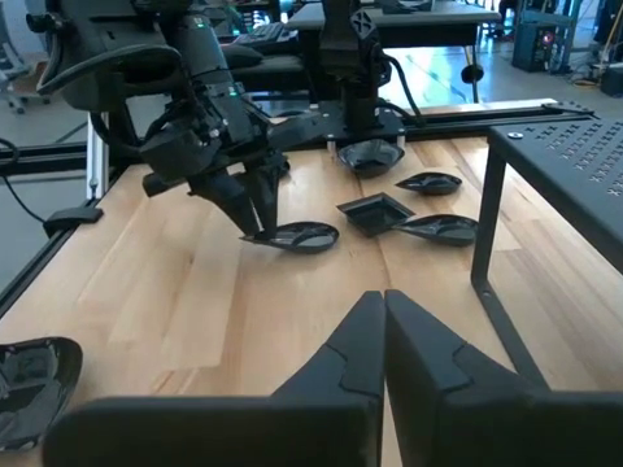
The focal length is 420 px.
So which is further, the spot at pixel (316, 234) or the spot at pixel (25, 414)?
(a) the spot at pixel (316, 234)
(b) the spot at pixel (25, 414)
(a) the spot at pixel (316, 234)
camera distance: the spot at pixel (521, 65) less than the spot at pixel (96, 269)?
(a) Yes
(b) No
(b) No
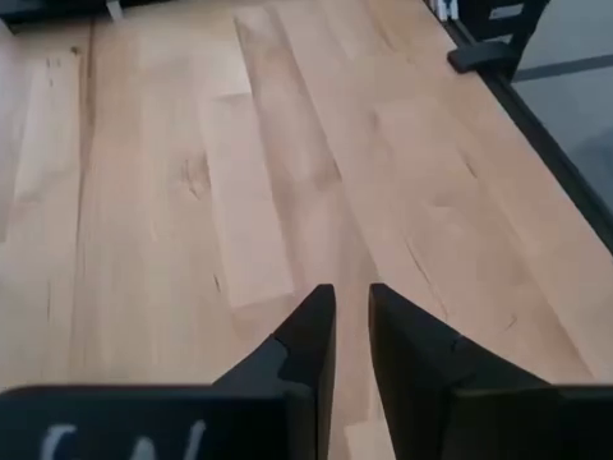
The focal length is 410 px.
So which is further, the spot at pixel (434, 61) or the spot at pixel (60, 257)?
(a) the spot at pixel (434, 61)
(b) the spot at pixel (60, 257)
(a) the spot at pixel (434, 61)
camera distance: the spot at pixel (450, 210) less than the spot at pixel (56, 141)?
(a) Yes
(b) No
(a) Yes
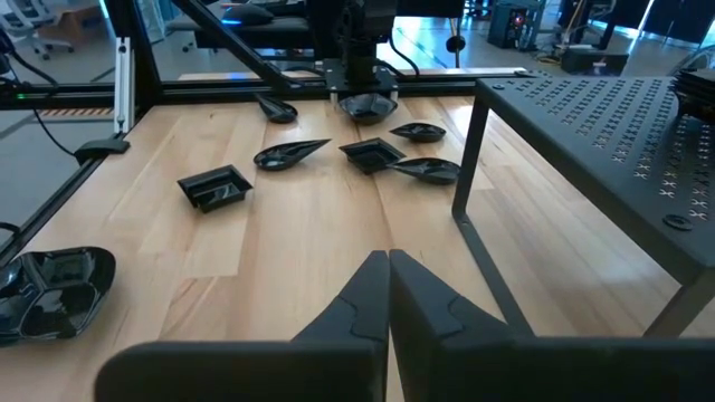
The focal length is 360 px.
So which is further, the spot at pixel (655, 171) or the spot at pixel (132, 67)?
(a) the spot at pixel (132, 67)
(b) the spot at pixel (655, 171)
(a) the spot at pixel (132, 67)
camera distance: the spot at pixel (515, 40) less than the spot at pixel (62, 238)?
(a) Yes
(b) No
(b) No
